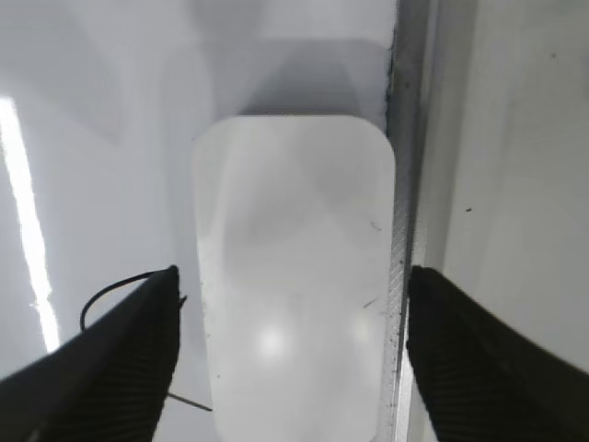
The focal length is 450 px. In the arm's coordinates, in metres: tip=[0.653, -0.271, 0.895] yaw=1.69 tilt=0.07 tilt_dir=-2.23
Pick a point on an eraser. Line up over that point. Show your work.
Eraser: pixel (294, 305)
Going straight down, the gripper lands at: (294, 255)
Error right in the image ≈ 0.000 m
Error up in the image ≈ -0.018 m
Image right, in the arm's axes = (cos(yaw), sin(yaw)) = (cos(1.69), sin(1.69)) = (-0.119, 0.993)
Image up, in the arm's axes = (-sin(yaw), cos(yaw)) = (-0.993, -0.119)
Move = error right × image right + error up × image up = 0.000 × (-0.119, 0.993) + (-0.018) × (-0.993, -0.119) = (0.018, 0.002) m
Goal = tip + move = (0.653, -0.271) + (0.018, 0.002) = (0.671, -0.269) m
Distance to move = √(0.018² + 0.002²) = 0.018 m
Lined up already (within 0.02 m)? 0.018 < 0.02, so yes
